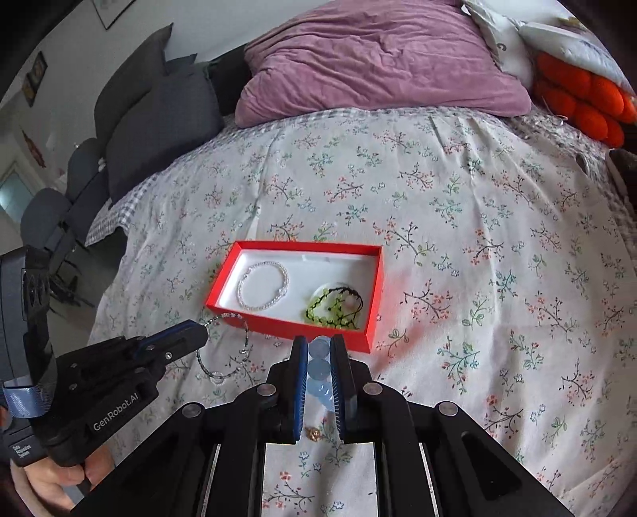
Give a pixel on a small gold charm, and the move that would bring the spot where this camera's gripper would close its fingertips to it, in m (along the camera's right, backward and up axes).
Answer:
(313, 432), offset (-0.008, -0.079, -0.114)

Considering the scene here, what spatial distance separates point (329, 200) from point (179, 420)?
0.345m

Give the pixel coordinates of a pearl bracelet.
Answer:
[263, 286]

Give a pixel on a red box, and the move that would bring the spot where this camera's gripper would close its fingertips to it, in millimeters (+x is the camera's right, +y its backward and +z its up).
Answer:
(360,338), offset (34, -75, -14)

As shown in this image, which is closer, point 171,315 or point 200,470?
point 200,470

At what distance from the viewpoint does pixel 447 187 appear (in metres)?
0.308

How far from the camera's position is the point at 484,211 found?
0.270 meters

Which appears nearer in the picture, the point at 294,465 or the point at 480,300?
the point at 294,465

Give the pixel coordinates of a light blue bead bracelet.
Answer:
[319, 366]

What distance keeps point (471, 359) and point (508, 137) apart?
440 mm

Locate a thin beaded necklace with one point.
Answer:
(225,346)

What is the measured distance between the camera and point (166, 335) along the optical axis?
143 mm

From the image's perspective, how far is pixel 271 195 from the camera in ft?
1.270

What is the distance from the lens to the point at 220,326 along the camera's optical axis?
0.983ft

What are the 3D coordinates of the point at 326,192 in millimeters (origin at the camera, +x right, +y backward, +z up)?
(11, -363, 135)

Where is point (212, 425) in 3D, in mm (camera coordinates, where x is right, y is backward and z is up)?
(-33, -60, -45)

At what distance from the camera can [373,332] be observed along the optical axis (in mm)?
231

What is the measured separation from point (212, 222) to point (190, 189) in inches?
6.46

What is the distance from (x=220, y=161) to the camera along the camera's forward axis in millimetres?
483

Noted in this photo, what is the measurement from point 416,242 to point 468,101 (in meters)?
0.467

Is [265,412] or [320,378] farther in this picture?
[320,378]

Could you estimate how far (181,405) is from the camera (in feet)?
0.814
